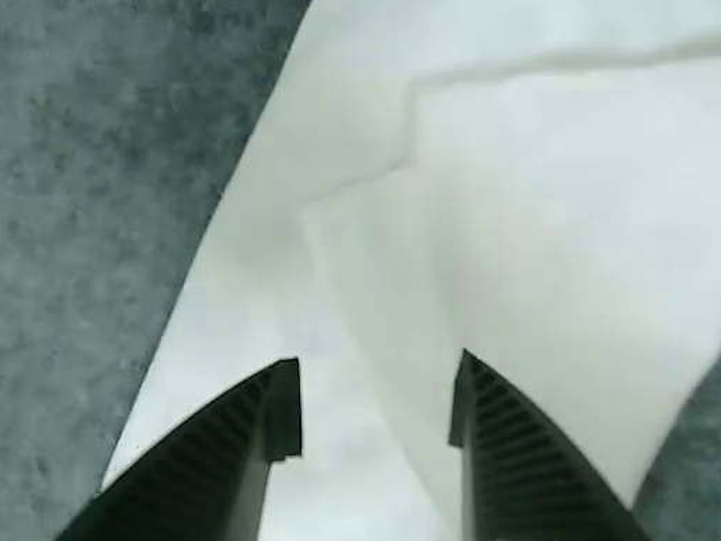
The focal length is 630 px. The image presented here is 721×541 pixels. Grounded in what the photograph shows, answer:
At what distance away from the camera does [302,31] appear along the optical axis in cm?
17.1

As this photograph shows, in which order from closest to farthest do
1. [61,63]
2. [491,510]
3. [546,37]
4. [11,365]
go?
[491,510], [546,37], [61,63], [11,365]

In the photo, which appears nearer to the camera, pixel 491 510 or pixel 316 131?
pixel 491 510

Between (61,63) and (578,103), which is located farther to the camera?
(61,63)

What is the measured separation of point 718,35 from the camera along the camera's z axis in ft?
0.497

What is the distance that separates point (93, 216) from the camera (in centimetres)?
19.3

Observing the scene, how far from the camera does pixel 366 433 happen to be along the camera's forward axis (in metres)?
0.185

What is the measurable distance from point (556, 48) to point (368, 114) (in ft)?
0.162

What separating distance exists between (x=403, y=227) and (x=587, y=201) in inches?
1.86

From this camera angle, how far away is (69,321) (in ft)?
0.658

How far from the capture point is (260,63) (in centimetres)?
17.5

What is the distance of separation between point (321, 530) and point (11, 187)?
0.145 m

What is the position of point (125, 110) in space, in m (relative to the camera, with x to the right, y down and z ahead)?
(-0.069, -0.047, 0.185)

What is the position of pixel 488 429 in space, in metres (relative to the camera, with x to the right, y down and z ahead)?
(0.021, 0.027, 0.107)

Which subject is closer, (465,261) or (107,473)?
(465,261)

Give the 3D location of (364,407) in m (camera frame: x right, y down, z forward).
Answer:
(0.001, 0.040, 0.184)

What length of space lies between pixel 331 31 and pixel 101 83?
71 mm

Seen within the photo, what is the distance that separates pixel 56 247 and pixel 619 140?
0.166 meters

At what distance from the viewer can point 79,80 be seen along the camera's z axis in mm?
187

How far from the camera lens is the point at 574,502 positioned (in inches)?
3.44

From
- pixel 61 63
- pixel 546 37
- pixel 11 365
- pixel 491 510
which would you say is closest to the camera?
pixel 491 510

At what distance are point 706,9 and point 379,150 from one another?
83 mm

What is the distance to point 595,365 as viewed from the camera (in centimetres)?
16.9
